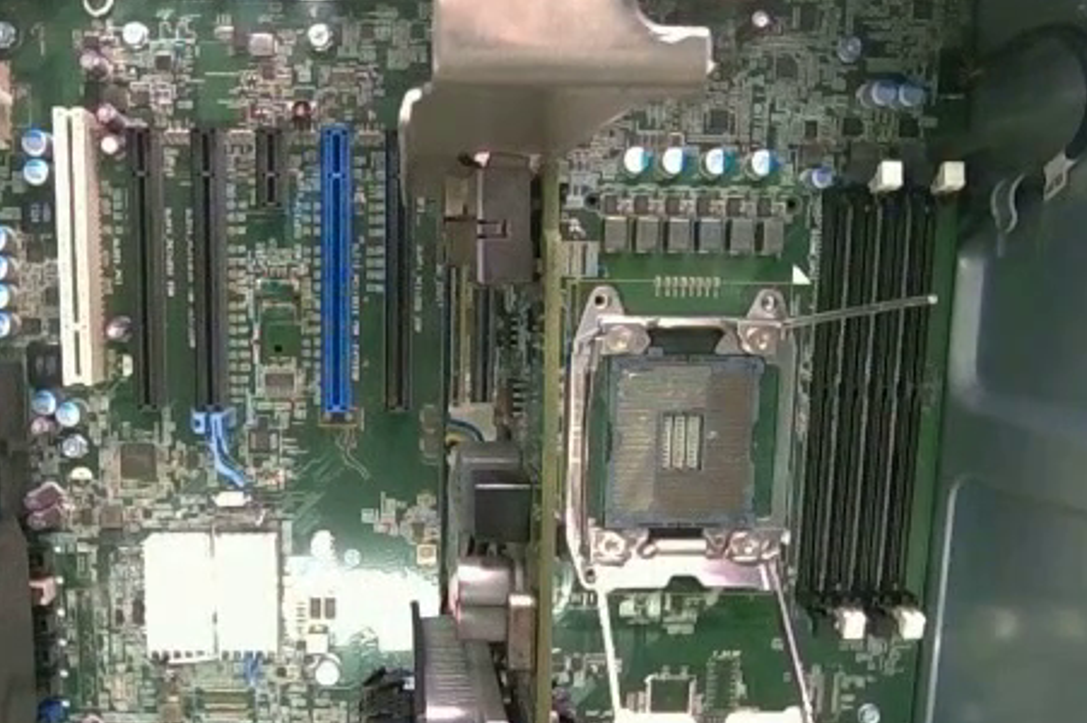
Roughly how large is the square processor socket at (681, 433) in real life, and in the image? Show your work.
Real size ≈ 5.7 cm
Edge pixels: (679, 526), (684, 357)
Size in the image = √((684 - 679)² + (526 - 357)²) = 169 px
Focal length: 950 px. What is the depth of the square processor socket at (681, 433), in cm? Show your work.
Depth = focal length · real size / size in the image = 950 · 5.7 / 169 = 32.0 cm
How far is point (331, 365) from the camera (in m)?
0.308
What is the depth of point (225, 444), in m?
0.313
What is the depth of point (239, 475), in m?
0.317
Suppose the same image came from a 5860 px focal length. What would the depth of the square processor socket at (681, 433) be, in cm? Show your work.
Depth = focal length · real size / size in the image = 5860 · 5.7 / 169 = 197.6 cm
